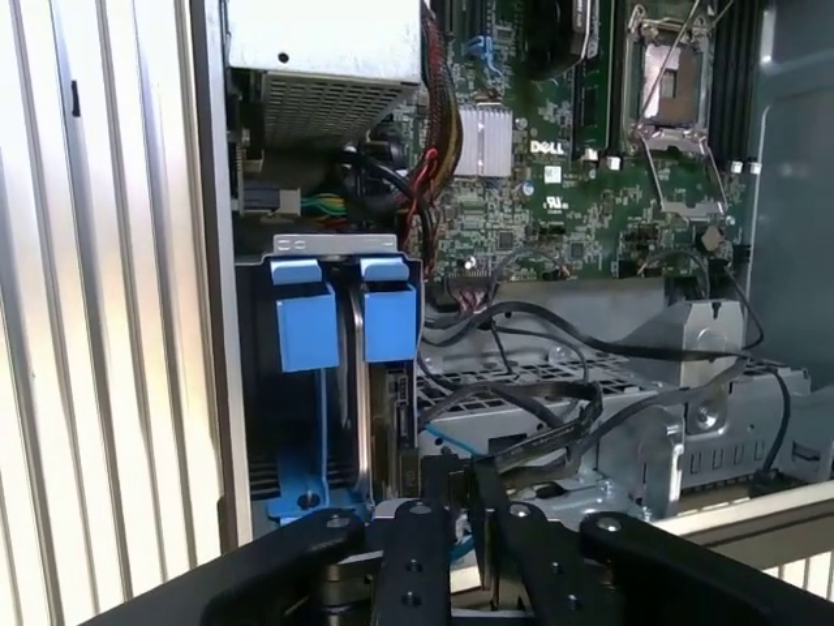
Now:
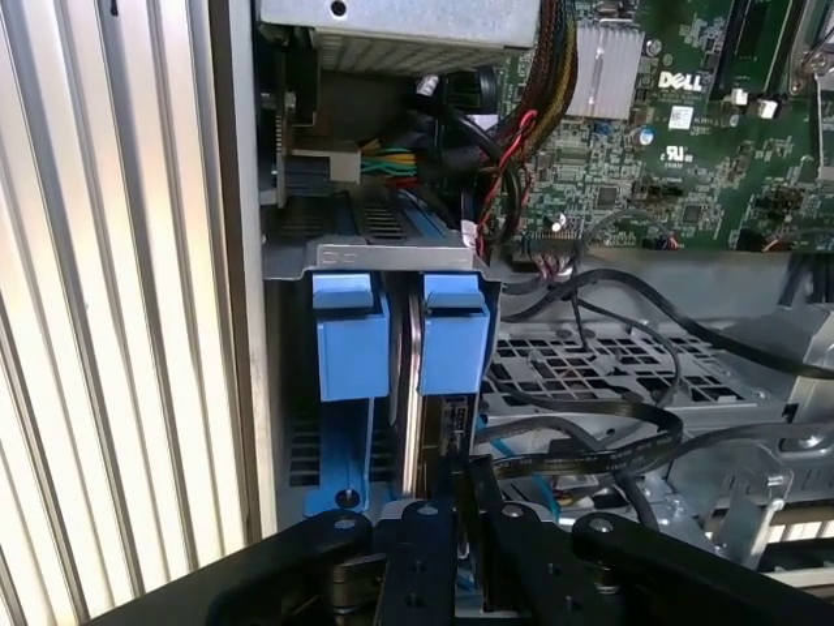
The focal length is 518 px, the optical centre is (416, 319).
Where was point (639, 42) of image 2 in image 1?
[509, 119]
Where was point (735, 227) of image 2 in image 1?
[614, 259]
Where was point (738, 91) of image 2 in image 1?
[589, 150]
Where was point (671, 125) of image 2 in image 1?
[546, 180]
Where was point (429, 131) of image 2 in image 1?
[352, 186]
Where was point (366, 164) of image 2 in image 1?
[305, 201]
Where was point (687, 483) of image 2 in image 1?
[615, 468]
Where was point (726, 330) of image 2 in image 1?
[623, 340]
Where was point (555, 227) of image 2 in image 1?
[468, 265]
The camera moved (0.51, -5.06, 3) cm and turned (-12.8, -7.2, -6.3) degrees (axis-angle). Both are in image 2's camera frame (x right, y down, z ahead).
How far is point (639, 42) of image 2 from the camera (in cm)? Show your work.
Match in image 1: (509, 119)
Lens distortion: small
With the camera's turn undone = (509, 119) rotated by (12.8, 7.2, 6.3) degrees = (627, -22)
Disparity in y = -22 - 42 = -64 px
Pixels from centre = -22 - 319 = -341 px
Depth = (focal length * move down - pixels from centre * move ahead) / disparity = (518 * (-5.06) - (-341) * 3) / (-64) = (-2621.08 - (-1023)) / (-64) = -1598.08 / (-64) = 25.0 cm
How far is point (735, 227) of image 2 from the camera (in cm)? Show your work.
Match in image 1: (614, 259)
Lens distortion: small
With the camera's turn undone = (614, 259) rotated by (12.8, 7.2, 6.3) degrees = (718, 158)
Disparity in y = 158 - 227 = -69 px
Pixels from centre = 158 - 319 = -161 px
Depth = (focal length * move down - pixels from centre * move ahead) / disparity = (518 * (-5.06) - (-161) * 3) / (-69) = (-2621.08 - (-483)) / (-69) = -2138.08 / (-69) = 31.0 cm
